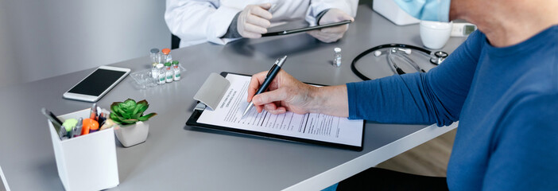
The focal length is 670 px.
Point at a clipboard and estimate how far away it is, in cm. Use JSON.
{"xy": [257, 134], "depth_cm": 118.2}
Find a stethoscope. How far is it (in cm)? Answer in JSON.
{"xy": [398, 54], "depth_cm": 151.1}
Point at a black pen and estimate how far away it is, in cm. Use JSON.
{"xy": [268, 79], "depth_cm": 125.3}
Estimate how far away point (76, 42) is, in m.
1.943
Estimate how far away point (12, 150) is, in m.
1.131
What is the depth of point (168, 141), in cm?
117.0
